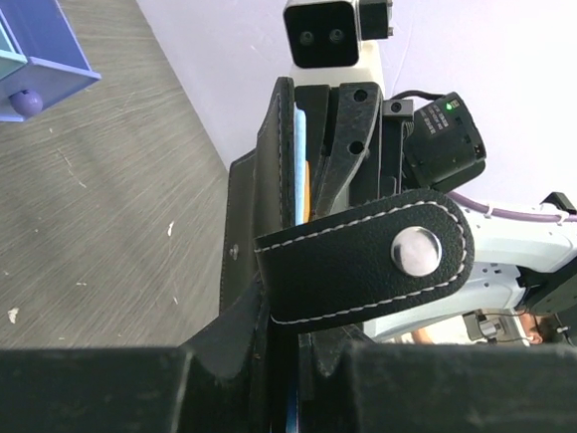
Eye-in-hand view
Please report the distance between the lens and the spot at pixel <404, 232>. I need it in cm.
7.9 centimetres
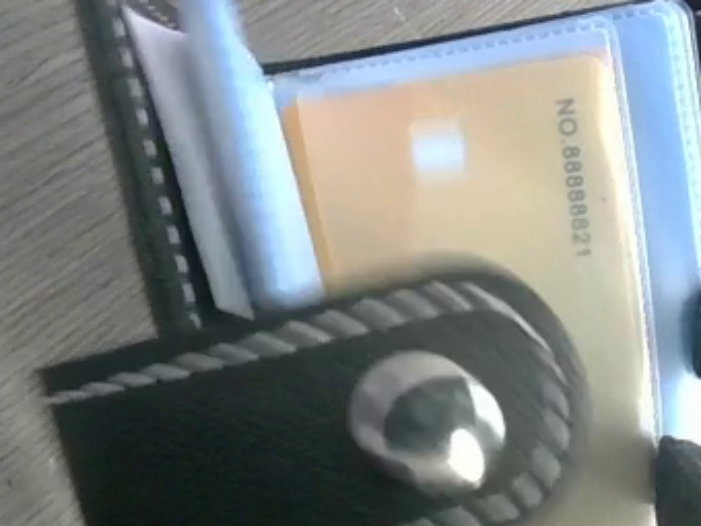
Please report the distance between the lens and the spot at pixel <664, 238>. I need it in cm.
12.9 centimetres
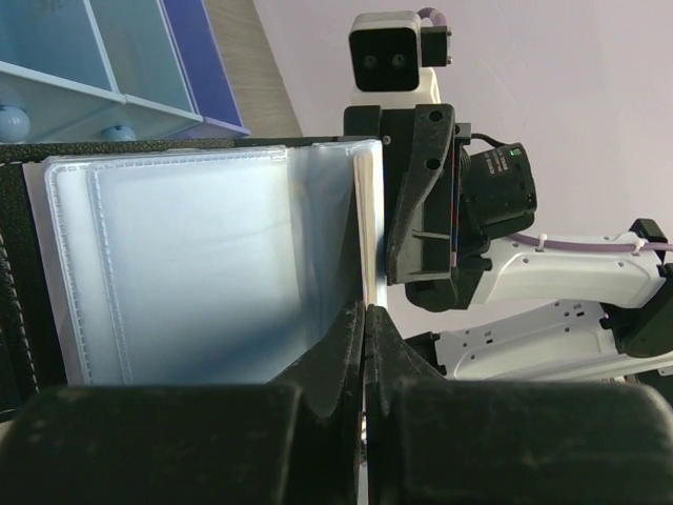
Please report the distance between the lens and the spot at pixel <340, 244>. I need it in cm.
16.7 centimetres
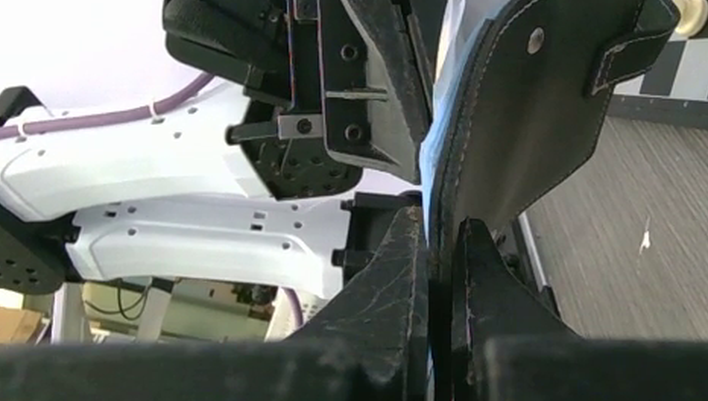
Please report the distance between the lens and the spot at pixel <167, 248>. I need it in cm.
49.0 centimetres
